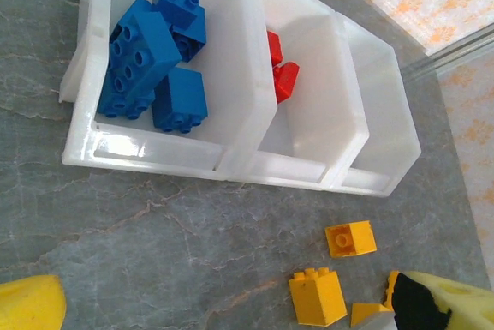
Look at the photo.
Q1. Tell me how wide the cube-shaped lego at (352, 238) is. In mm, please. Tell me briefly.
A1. About 31 mm, judging by the image.

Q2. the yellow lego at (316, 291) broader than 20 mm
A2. yes

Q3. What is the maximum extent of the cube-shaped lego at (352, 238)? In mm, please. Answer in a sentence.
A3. That's around 47 mm.

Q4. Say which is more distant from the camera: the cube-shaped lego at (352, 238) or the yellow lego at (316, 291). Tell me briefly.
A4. the cube-shaped lego

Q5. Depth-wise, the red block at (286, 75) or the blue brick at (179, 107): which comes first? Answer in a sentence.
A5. It's the blue brick.

